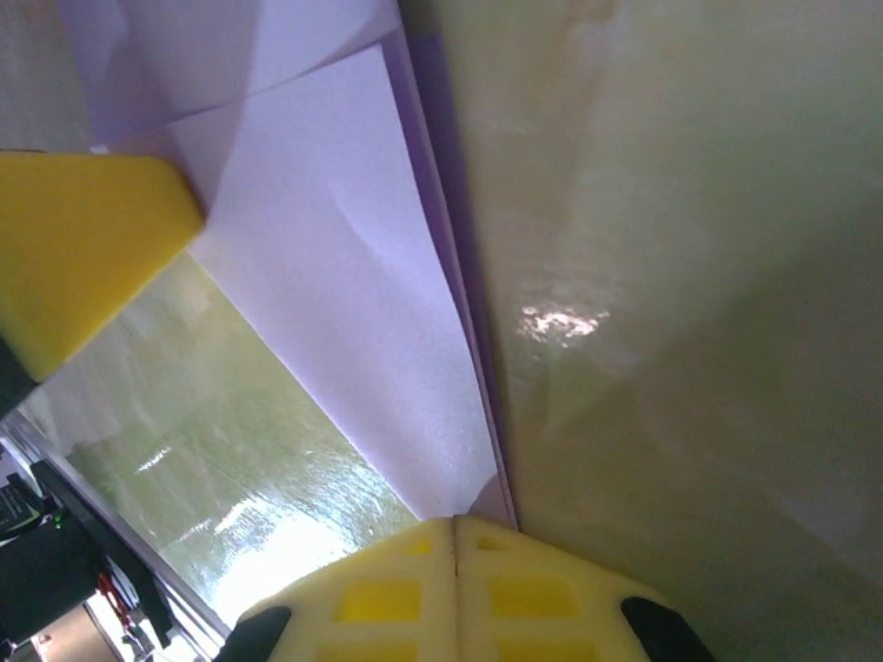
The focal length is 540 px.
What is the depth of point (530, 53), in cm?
5.5
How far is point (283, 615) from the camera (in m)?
0.062
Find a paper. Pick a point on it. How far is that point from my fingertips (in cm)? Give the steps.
Where the fingertips would meet: pixel (455, 542), depth: about 9.3 cm
Paper: pixel (318, 247), depth: about 8.7 cm
Ahead = object depth - fingertip depth = 8.7 - 9.3 = -0.6 cm
Right of the fingertips: about -2.2 cm
Down from the fingertips: about -5.0 cm
Distance = sqrt(ahead^2 + right^2 + down^2) = sqrt((-0.6)^2 + (-2.2)^2 + (-5.0)^2) = 5.5 cm
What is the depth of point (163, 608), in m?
0.333
